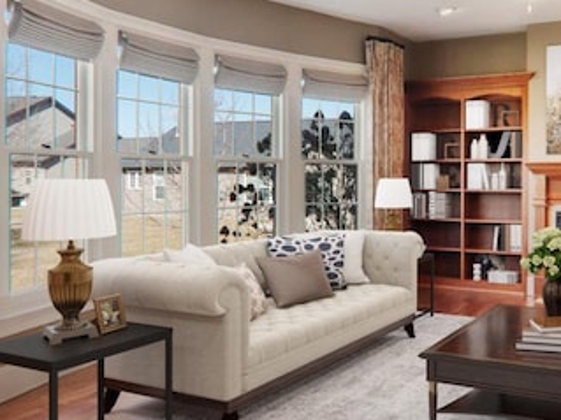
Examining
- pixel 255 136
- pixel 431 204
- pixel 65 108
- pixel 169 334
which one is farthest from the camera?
pixel 431 204

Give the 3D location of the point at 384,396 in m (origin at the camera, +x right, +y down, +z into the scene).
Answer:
(0.60, 1.06, 3.70)

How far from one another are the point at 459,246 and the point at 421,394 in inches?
142

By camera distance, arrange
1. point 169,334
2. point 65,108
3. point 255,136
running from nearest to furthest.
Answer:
point 169,334, point 65,108, point 255,136

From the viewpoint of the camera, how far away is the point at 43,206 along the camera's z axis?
9.53ft

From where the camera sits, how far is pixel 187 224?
533 cm

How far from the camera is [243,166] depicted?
19.0 ft

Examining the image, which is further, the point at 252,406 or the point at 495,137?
the point at 495,137

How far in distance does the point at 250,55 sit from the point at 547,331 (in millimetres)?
3682

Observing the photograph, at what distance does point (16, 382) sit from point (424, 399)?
2.33 meters

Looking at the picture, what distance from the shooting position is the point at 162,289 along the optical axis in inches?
131

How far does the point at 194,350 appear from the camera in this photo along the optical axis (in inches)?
130

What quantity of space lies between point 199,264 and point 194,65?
209 cm

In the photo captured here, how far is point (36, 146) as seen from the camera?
166 inches

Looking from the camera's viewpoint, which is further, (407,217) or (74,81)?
(407,217)

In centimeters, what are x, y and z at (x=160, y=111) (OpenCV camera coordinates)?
(-89, -76, 515)

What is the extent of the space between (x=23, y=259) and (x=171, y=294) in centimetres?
132

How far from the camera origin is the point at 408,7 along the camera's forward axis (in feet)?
19.1

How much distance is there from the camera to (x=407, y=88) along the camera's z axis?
23.5 feet

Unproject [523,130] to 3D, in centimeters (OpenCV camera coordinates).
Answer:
(253, -83, 640)

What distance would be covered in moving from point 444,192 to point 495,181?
0.59 metres

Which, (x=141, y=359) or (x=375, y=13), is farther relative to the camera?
(x=375, y=13)

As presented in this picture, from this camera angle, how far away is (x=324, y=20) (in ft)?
20.6
